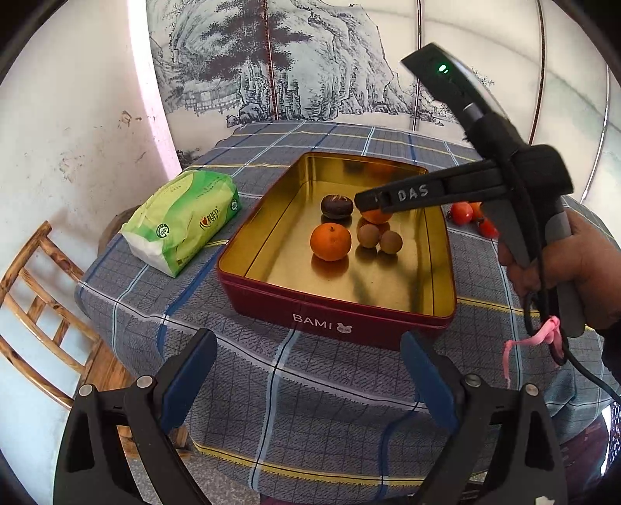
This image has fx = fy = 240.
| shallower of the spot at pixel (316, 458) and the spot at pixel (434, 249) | the spot at pixel (316, 458) |
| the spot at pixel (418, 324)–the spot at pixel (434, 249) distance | 112 millimetres |
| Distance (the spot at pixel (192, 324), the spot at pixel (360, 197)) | 181 millimetres |
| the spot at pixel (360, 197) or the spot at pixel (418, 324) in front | the spot at pixel (418, 324) |
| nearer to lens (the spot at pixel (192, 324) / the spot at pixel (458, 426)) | the spot at pixel (458, 426) |
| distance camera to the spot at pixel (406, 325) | 140 millimetres |
